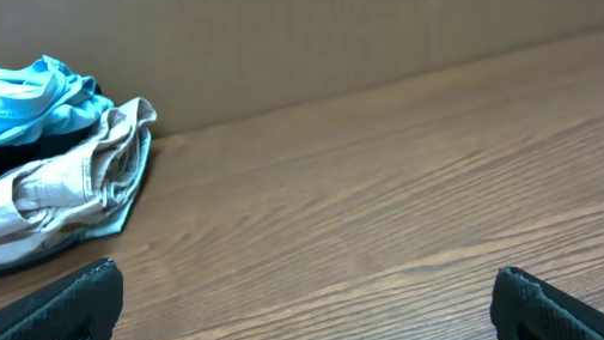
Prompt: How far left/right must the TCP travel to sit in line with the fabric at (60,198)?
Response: Roughly 8.8in left.

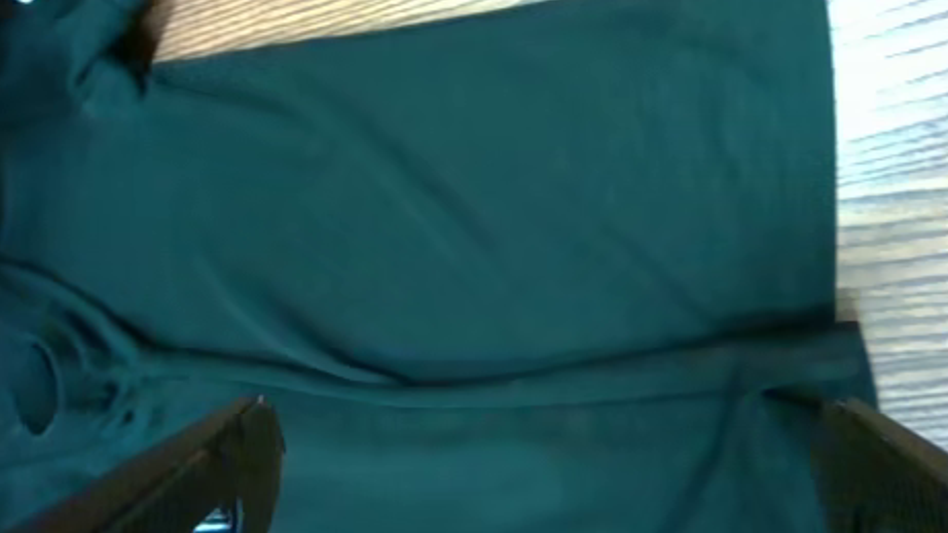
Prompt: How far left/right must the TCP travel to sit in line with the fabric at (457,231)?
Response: Roughly 1.8in left.

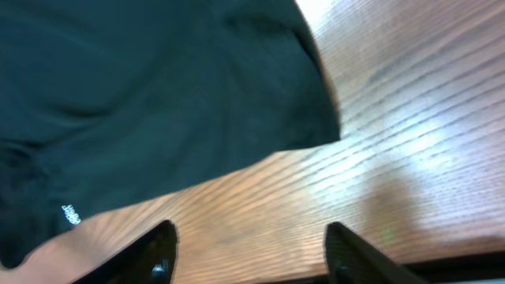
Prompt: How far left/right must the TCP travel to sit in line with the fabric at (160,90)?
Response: Roughly 3.5in left.

